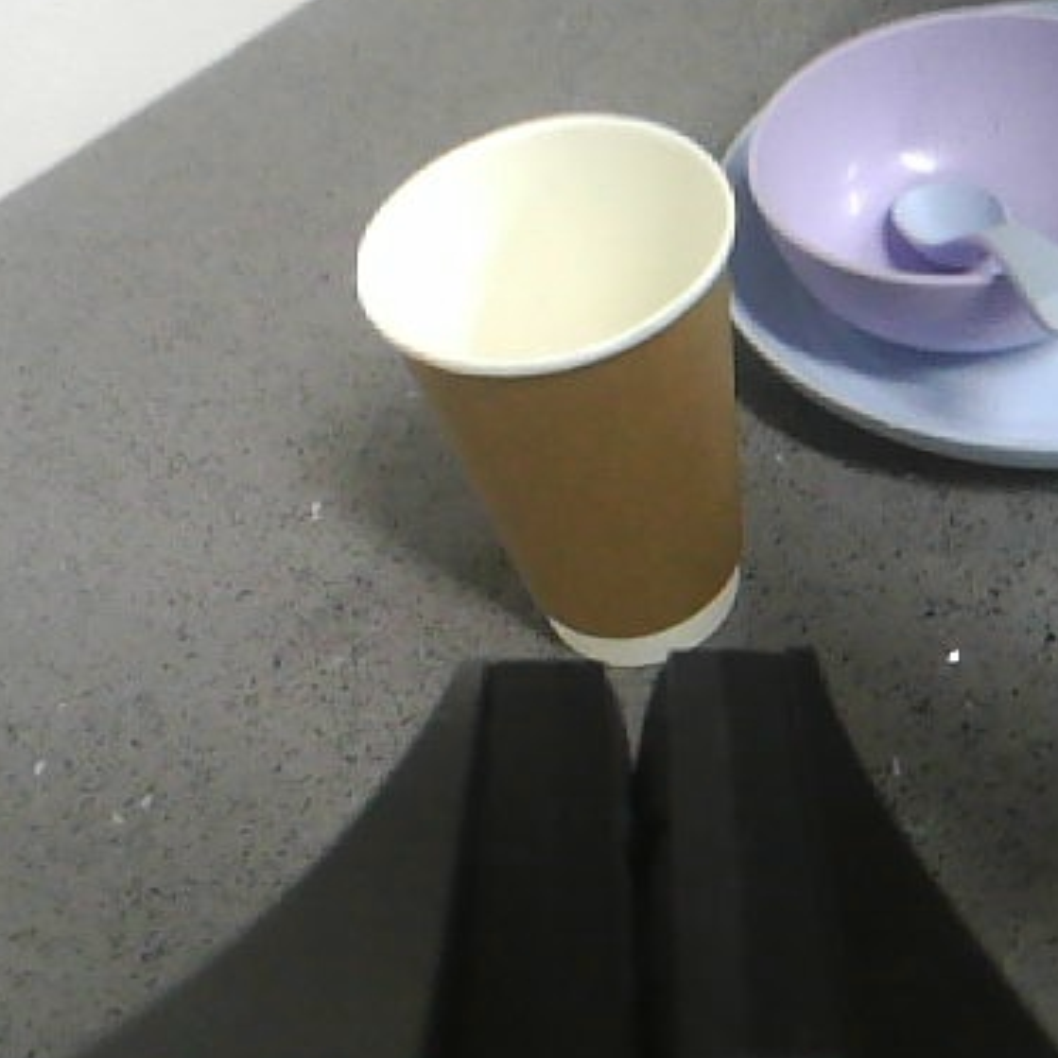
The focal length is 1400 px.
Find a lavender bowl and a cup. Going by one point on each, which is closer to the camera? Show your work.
Lavender bowl: pixel (1053, 109), depth ≈ 47.2 cm
Cup: pixel (543, 279), depth ≈ 37.3 cm
Compare the depths: 37.3 < 47.2
Closer to the camera: cup
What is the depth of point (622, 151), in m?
0.353
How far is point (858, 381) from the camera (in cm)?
42.9
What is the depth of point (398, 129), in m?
0.613
